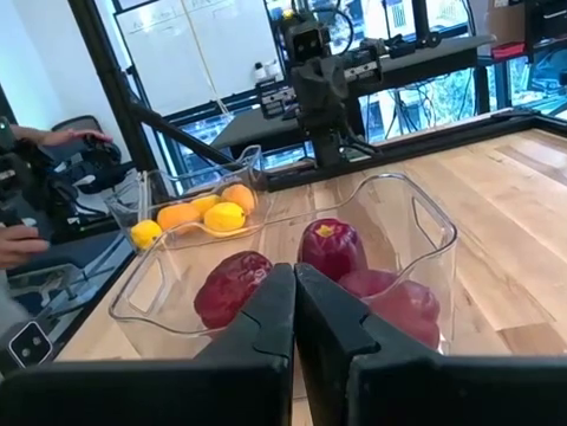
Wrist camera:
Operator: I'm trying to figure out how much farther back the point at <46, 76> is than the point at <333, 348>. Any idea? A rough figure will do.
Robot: 318 cm.
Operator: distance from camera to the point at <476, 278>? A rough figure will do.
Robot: 37 cm.
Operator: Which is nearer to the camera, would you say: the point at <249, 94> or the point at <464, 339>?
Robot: The point at <464, 339>.
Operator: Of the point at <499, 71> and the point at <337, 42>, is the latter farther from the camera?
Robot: Nope.
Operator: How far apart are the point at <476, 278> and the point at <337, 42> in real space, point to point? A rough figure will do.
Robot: 42 cm.
